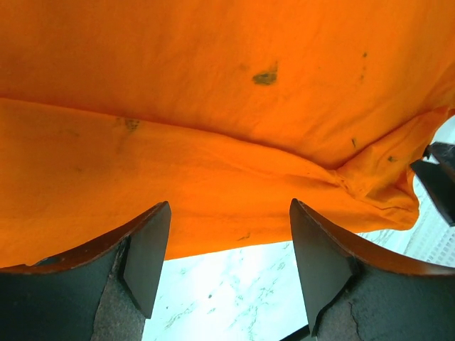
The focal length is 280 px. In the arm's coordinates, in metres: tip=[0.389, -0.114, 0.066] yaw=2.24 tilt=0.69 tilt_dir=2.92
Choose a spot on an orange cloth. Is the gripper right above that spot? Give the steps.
Orange cloth: pixel (225, 109)
Spot straight below the gripper: (188, 171)
Error right in the image ≈ 0.029 m
Error up in the image ≈ 0.037 m
Image right, in the arm's axes = (cos(yaw), sin(yaw)) = (cos(2.24), sin(2.24)) = (-0.620, 0.784)
Image up, in the arm's axes = (-sin(yaw), cos(yaw)) = (-0.784, -0.620)
Move = error right × image right + error up × image up = 0.029 × (-0.620, 0.784) + 0.037 × (-0.784, -0.620) = (-0.047, 0.000) m
Goal = tip + move = (0.389, -0.114) + (-0.047, 0.000) = (0.342, -0.114) m
Length of the move = √((-0.047)² + 0.000²) = 0.047 m
Lined up (within 0.02 m)? 0.047 ≥ 0.02, so no
